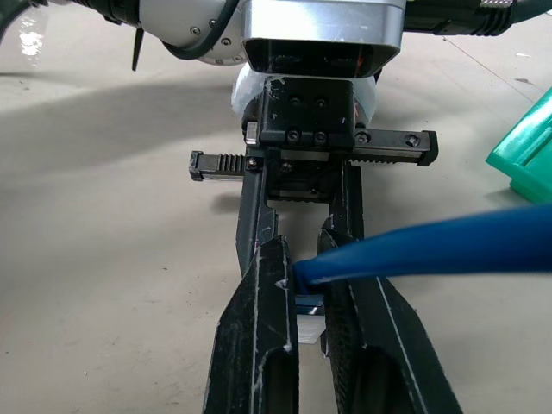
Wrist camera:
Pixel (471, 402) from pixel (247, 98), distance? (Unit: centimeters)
13.7

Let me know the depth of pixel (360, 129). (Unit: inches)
5.3

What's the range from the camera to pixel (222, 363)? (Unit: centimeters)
5.8

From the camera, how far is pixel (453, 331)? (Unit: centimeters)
12.9

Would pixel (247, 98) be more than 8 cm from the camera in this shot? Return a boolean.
true

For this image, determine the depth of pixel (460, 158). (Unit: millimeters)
196

